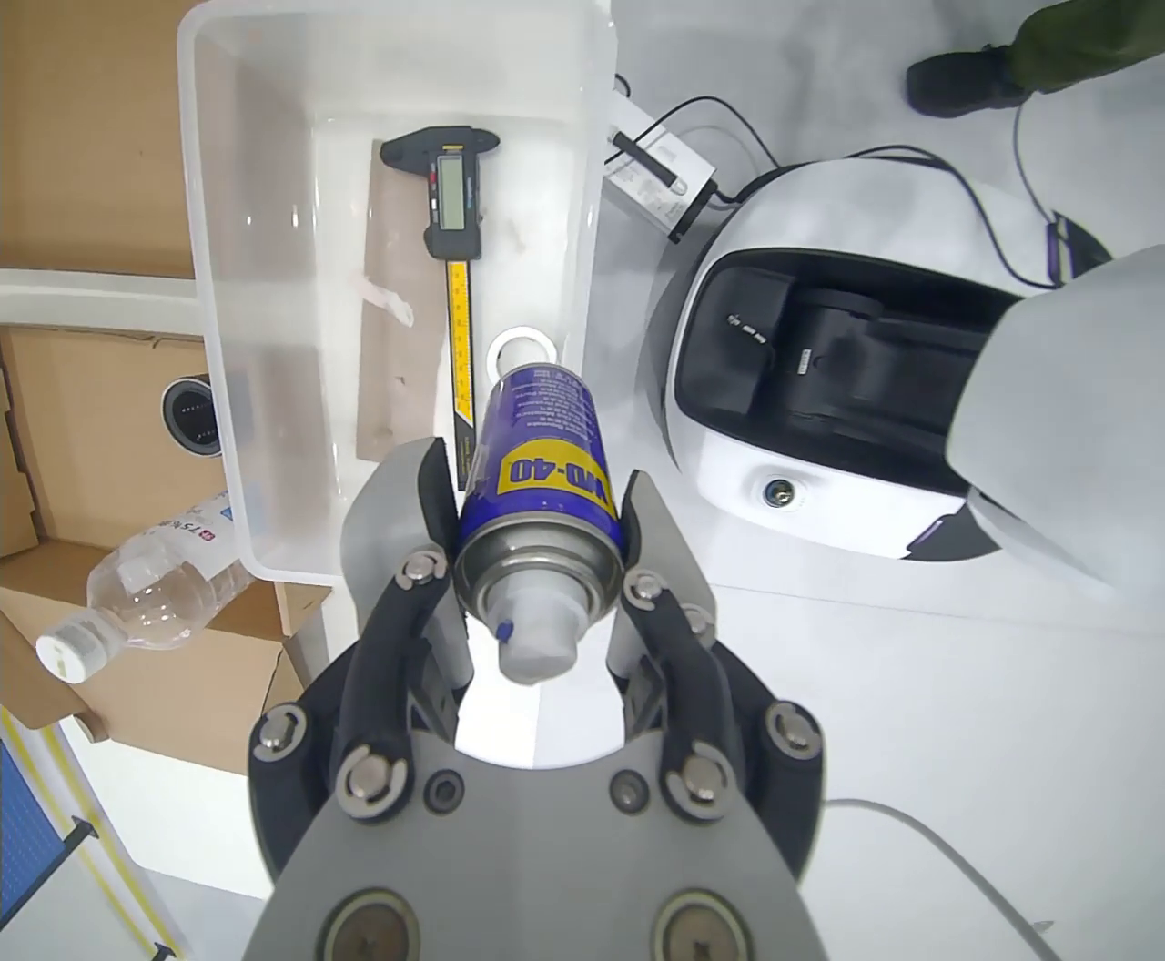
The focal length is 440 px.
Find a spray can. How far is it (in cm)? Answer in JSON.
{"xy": [536, 409], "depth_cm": 14.3}
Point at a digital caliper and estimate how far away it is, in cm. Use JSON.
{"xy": [451, 196], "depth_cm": 26.1}
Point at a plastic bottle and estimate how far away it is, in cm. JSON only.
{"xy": [137, 601], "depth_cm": 21.5}
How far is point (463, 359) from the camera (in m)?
0.302
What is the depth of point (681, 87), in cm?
80.0
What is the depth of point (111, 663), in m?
0.378
